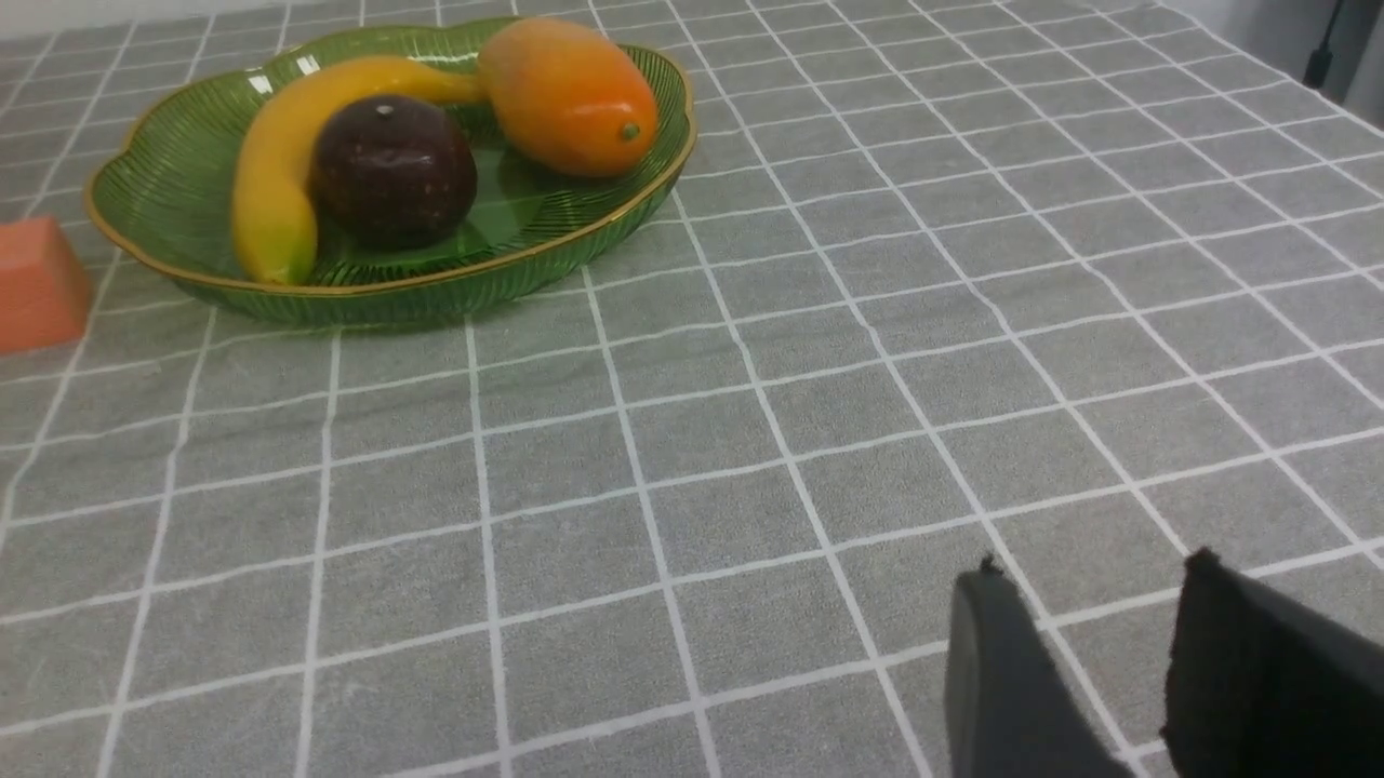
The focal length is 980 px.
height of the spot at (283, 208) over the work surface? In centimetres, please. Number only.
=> 3.3
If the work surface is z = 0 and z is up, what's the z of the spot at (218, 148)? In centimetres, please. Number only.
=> 2.5
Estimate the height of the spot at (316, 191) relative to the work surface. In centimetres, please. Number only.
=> 2.7
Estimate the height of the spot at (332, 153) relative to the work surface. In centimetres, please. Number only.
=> 4.4
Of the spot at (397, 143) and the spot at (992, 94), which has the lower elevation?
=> spot at (992, 94)
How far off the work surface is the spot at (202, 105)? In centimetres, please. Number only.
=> 3.9
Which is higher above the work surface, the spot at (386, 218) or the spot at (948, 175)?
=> spot at (386, 218)
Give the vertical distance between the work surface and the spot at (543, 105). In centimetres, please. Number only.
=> 4.7
